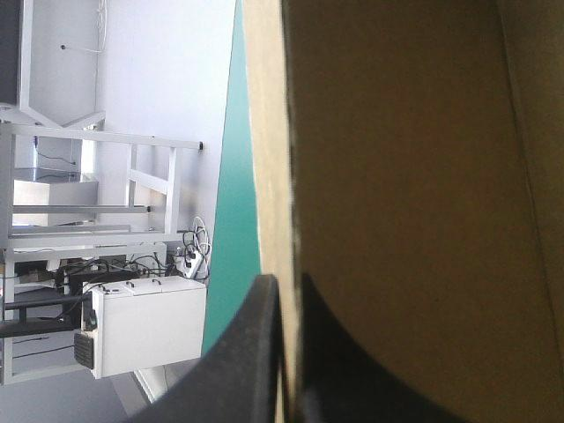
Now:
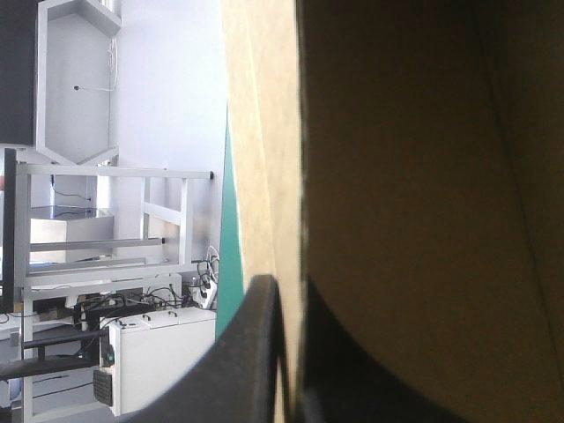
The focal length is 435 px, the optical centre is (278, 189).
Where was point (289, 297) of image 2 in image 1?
moved
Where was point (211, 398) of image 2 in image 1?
on the gripper
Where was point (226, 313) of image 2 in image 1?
[219, 284]
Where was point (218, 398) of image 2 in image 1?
on the gripper
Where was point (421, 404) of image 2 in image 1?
on the gripper
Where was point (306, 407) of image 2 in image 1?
on the gripper
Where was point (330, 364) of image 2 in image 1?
on the gripper
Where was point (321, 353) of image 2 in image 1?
on the gripper
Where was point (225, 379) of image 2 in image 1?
on the gripper
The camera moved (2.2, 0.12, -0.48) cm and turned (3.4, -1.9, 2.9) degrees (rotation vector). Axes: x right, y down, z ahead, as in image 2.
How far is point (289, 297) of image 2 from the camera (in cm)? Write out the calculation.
Same point in image 1: it moved, so can't triangulate
Estimated depth ≈ 9.2 cm
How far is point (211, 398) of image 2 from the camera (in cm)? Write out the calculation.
Same point in image 1: it moves with the camera, so can't triangulate
Estimated depth ≈ 6.4 cm
